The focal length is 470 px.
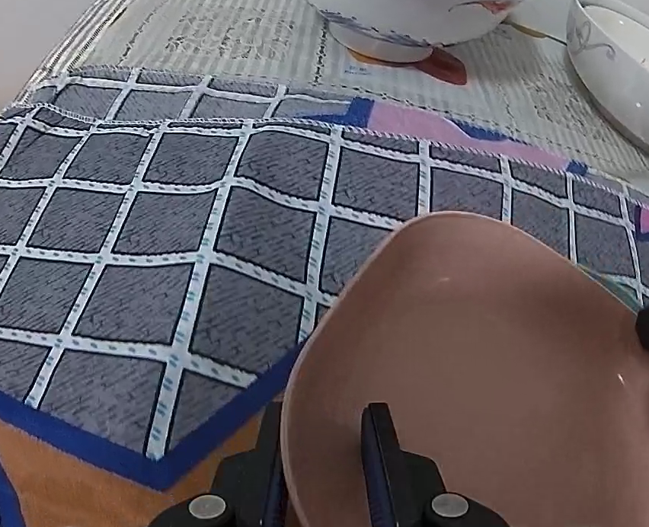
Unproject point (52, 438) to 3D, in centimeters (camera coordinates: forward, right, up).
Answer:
(11.5, -8.1, -5.0)

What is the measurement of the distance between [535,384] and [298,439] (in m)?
0.08

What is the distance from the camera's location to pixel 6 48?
0.39 meters

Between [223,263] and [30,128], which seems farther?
[30,128]

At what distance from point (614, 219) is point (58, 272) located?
27.2 centimetres

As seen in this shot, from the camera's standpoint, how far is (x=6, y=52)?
397 mm

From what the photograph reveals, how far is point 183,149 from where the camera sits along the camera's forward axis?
0.668ft

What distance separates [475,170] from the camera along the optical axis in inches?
8.49

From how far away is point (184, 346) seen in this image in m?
0.14

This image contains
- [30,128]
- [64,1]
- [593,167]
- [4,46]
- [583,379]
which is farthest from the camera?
[4,46]

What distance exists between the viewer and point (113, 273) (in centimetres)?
16.0

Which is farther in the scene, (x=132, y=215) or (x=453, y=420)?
(x=132, y=215)

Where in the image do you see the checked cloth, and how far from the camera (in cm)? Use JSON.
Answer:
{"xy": [105, 256], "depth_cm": 16.6}

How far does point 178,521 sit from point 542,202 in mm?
216

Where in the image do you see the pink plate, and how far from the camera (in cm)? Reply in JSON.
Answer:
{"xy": [493, 417], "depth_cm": 13.1}

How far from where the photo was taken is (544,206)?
8.59 inches

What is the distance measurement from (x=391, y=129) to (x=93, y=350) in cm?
16.7

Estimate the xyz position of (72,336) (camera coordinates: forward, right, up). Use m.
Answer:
(0.139, -0.084, -0.023)

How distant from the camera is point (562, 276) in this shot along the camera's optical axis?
143mm
